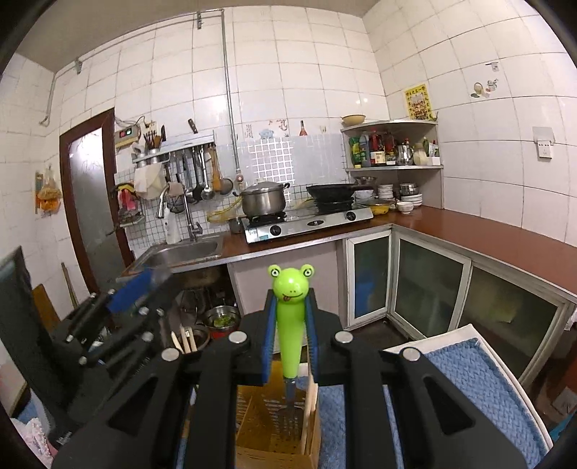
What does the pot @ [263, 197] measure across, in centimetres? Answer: About 23.2 centimetres across.
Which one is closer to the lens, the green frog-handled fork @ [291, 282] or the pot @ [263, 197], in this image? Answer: Closer: the green frog-handled fork
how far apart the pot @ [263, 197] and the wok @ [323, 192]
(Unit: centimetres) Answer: It comes to 35.1 centimetres.
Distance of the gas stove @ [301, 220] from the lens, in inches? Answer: It's 44.1 inches away.
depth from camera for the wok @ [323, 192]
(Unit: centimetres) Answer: Approximately 124.9 centimetres.
